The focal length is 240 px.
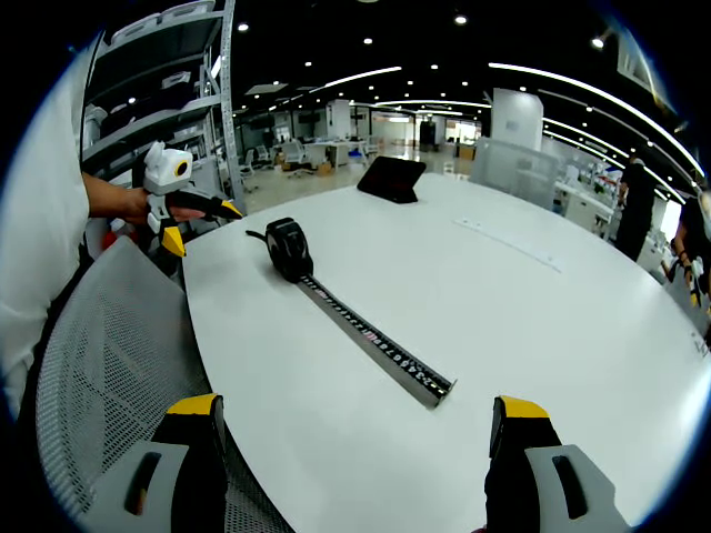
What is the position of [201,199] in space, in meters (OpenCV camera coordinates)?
(-0.258, -0.136, 0.307)

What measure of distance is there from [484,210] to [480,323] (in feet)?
1.446

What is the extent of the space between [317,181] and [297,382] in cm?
366.7

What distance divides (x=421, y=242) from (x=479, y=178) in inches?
34.55

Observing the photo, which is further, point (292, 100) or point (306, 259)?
point (292, 100)

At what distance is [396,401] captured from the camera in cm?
19.2

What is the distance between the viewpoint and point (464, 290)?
309 millimetres

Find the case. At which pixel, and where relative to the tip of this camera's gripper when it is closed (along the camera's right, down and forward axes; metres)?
[290,248], offset (-0.100, -0.110, 0.194)

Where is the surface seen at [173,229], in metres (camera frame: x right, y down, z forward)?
(-0.240, -0.069, 0.232)

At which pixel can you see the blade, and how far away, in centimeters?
(372, 334), 24.7 centimeters

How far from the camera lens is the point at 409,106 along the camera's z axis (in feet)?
14.739

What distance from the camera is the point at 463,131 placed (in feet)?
13.883

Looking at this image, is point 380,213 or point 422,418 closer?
point 422,418

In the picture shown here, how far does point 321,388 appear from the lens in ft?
0.673

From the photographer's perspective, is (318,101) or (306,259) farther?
(318,101)

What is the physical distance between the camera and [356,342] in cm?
24.8

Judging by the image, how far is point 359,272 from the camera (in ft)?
1.146

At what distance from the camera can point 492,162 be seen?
916mm

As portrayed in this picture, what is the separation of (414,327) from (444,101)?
6.061 m
